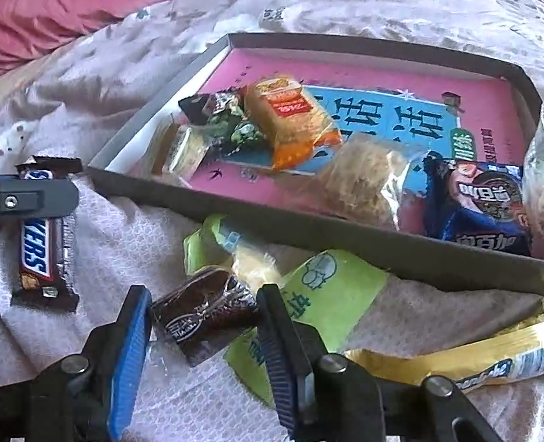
### Estimate the depth separation of the green packet at column 321, row 290 relative to the yellow bar at column 468, row 364.
(A) 8.8 centimeters
(B) 5.8 centimeters
(C) 3.9 centimeters
C

### need distance the spot at pixel column 106, row 223 to the grey tray at column 327, row 222
(A) 7.2 centimeters
(B) 11.8 centimeters
B

### Is the separation between the spot at pixel column 106, row 223 and the camera under 40 centimeters?
(A) No
(B) Yes
B

### Tell me the distance from the viewpoint to the blue packet at column 480, row 208.
(A) 10.0 centimeters
(B) 15.9 centimeters
B

### Am I right that the small dark chocolate snack at column 204, row 311 is closer to the camera than the grey tray at column 327, row 222, or not?
(A) No
(B) Yes
B

### From the camera's viewpoint, is the orange cracker pack at column 292, row 125 closer in than the spot at pixel column 261, row 209?
(A) No
(B) Yes
A

